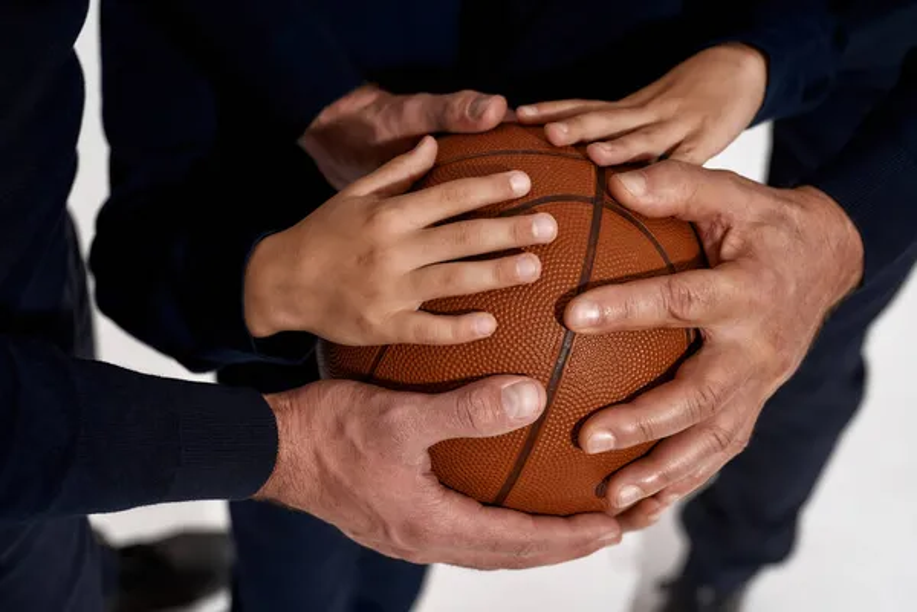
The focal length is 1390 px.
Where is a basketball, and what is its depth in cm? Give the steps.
Location: (541, 329)
Edge pixels: (508, 507), (578, 149)
Apparent span = √((578 − 508)² + (507 − 149)²) = 365 px
True span ≈ 22.0 cm
Depth = focal length × true span ÷ apparent span = 1390 × 22.0 ÷ 365 = 83.8 cm
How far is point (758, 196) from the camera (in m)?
0.871
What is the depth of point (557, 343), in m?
0.817
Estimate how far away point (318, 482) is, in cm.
87.4
